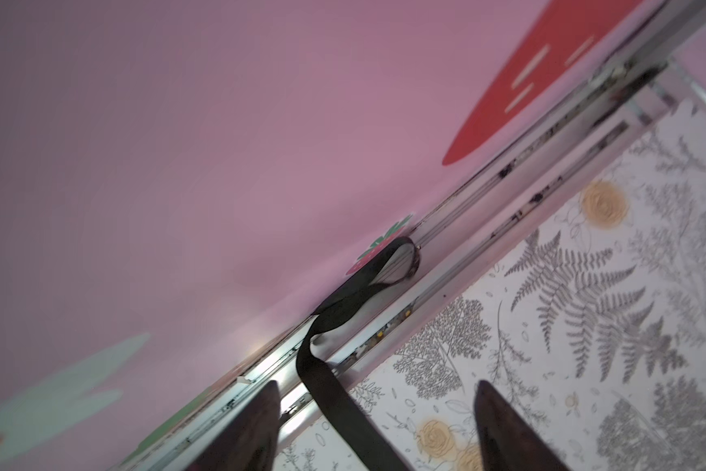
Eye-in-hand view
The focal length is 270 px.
Q: lateral offset of the rail @ 472,211 from the end effector's fingertips. Tell me briefly.
Answer: 10.0 centimeters to the right, more or less.
Straight-line distance, gripper fingertips to the ribbon @ 330,388? Tell me briefly.
Answer: 16.2 centimeters from the fingertips.
Moving forward 40 centimeters along where it's aimed, does the hand stay short of the rail @ 472,211? Yes or no?
Answer: No.
